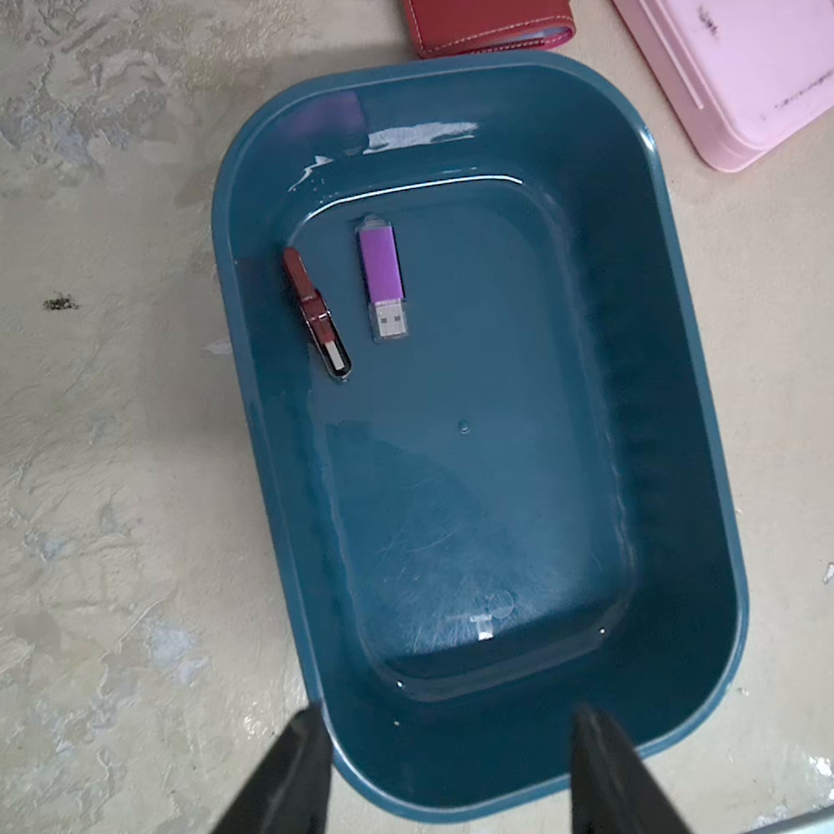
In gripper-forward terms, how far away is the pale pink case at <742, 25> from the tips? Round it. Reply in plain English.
Counting only the direction the gripper points, the pale pink case is ahead of the jaw tips by 24 cm.
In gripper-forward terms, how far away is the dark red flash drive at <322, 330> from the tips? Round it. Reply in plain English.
Counting only the direction the gripper points, the dark red flash drive at <322, 330> is ahead of the jaw tips by 16 cm.
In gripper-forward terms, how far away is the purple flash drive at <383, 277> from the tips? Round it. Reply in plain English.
Counting only the direction the gripper points, the purple flash drive at <383, 277> is ahead of the jaw tips by 19 cm.
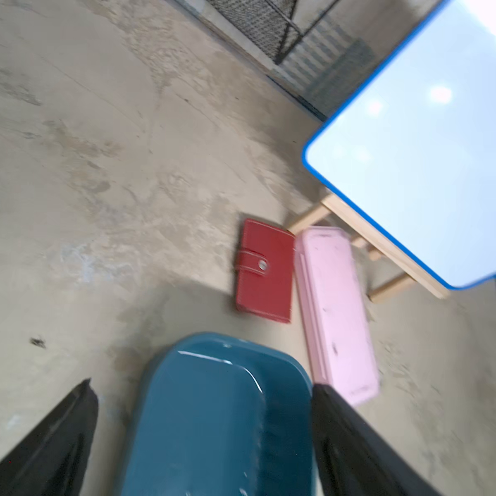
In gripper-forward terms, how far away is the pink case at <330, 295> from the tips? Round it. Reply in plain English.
Counting only the direction the gripper points, the pink case is ahead of the jaw tips by 21 cm.
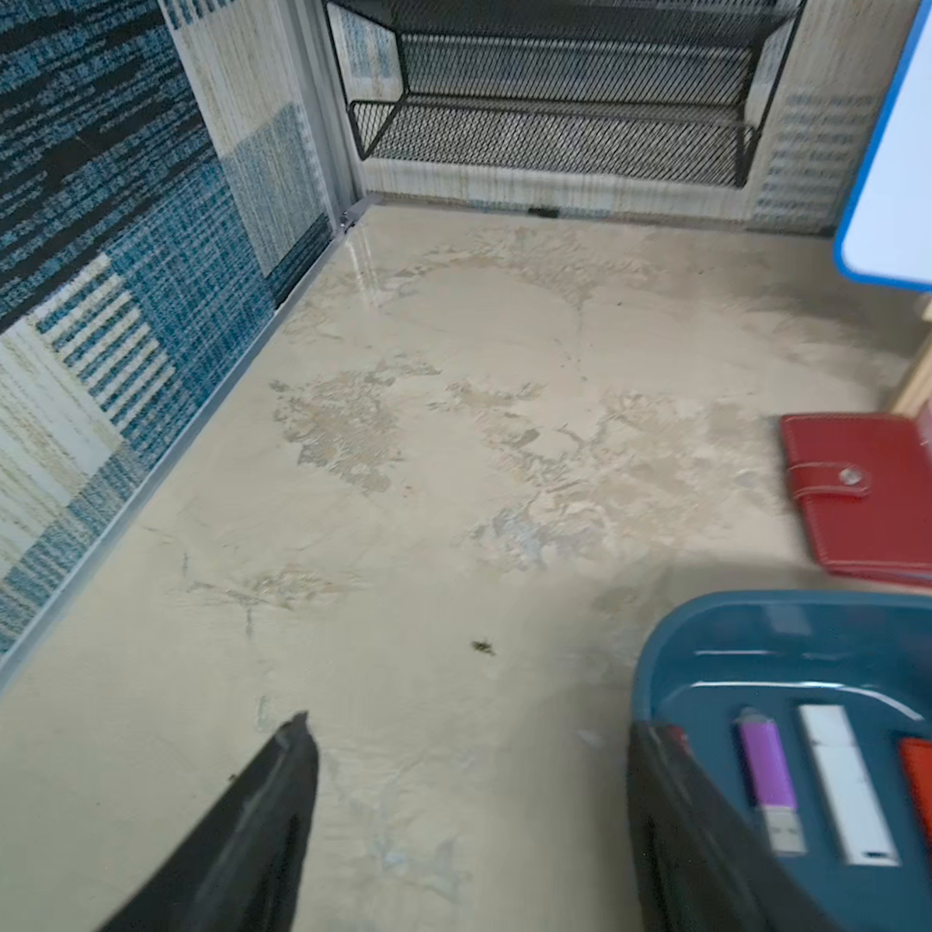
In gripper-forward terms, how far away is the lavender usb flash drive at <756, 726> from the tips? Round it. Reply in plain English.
Counting only the direction the gripper points, the lavender usb flash drive is ahead of the jaw tips by 10 cm.
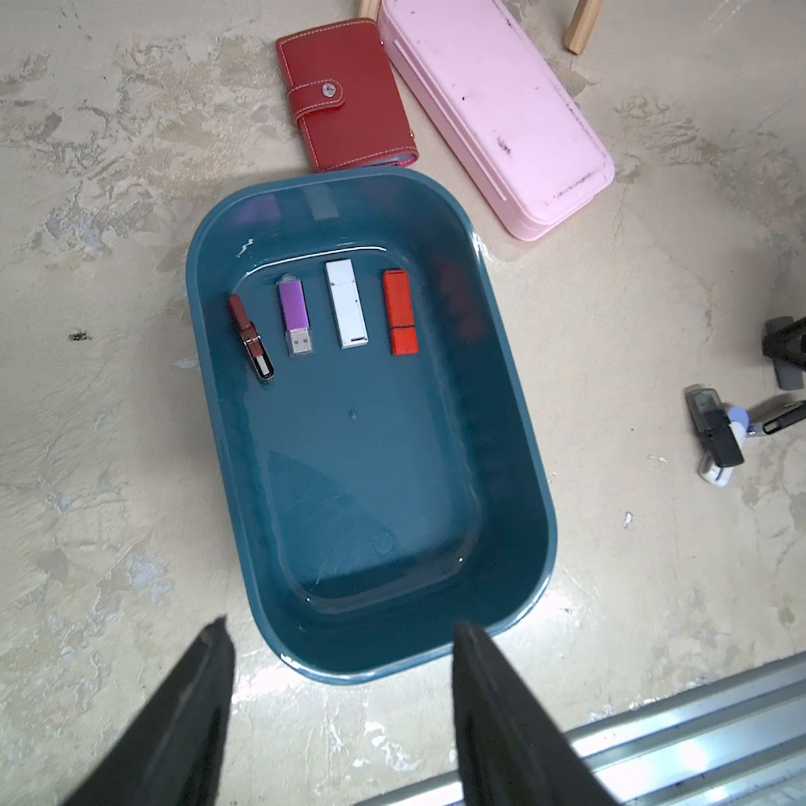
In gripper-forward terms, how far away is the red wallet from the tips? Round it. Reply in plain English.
Counting only the direction the gripper points, the red wallet is ahead of the jaw tips by 31 cm.
